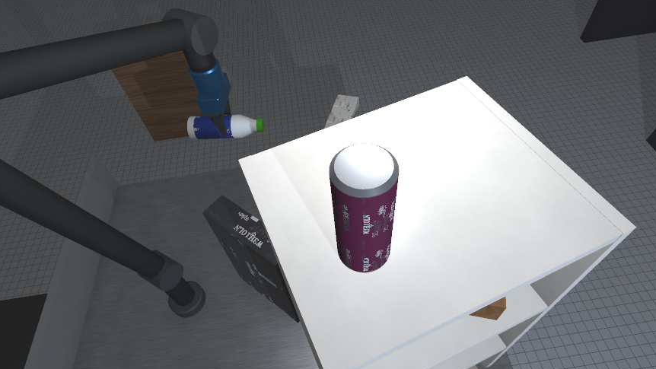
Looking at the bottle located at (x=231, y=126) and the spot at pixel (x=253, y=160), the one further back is the bottle located at (x=231, y=126).
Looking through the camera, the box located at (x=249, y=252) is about 780 millimeters away.
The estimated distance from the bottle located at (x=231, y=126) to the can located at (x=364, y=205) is 651 millimeters.
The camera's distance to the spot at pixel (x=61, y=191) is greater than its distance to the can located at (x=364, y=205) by 2032 millimeters.
